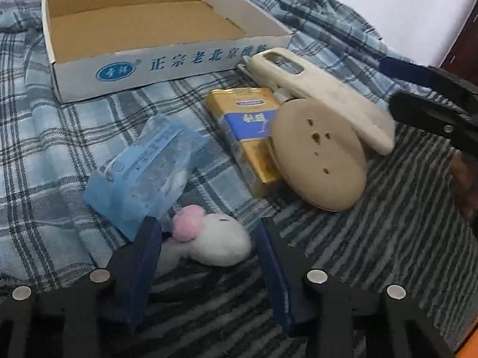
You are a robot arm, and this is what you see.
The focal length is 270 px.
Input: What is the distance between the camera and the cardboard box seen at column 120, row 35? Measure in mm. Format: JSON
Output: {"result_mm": 267}
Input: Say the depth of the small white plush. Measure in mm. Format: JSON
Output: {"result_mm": 110}
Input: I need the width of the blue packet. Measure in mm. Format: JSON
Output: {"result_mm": 37}
